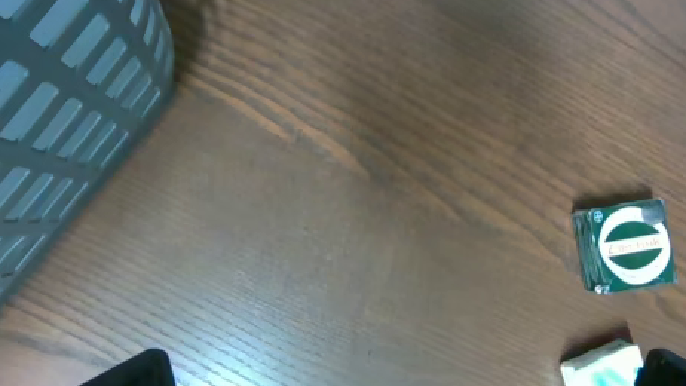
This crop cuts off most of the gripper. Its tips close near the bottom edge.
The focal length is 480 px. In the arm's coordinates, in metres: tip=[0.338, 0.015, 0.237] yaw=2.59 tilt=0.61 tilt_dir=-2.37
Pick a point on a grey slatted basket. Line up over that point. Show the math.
Grey slatted basket: pixel (49, 42)
Where the gripper would land: (337, 302)
Offset right in the picture ≈ -0.115 m
Offset up in the picture ≈ 0.102 m
Picture right, in the arm's axes = (cos(yaw), sin(yaw)) = (cos(2.59), sin(2.59)) = (-0.852, 0.524)
Picture up, in the arm's axes = (-sin(yaw), cos(yaw)) = (-0.524, -0.852)
Move = offset right × picture right + offset up × picture up = -0.115 × (-0.852, 0.524) + 0.102 × (-0.524, -0.852) = (0.045, -0.147) m
Goal = tip + move = (0.338, 0.015) + (0.045, -0.147) = (0.383, -0.132) m
Distance to move = √(0.045² + (-0.147)²) = 0.154 m
Lined up already (within 0.02 m)? 0.154 ≥ 0.02, so no
